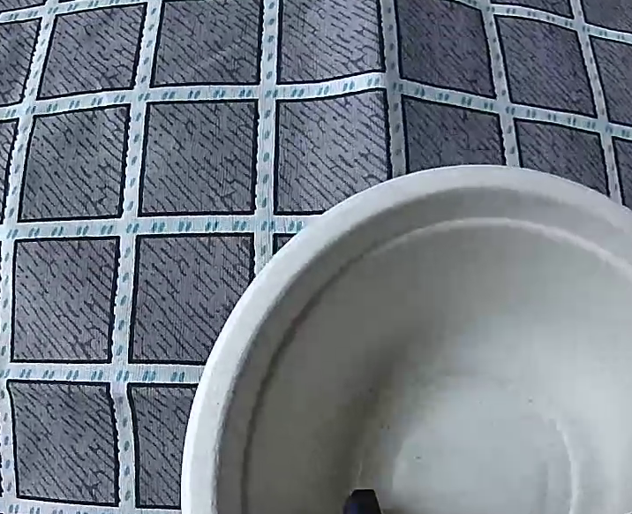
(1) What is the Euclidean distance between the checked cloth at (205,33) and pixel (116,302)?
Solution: around 0.095 m
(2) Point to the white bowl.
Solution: (480,422)
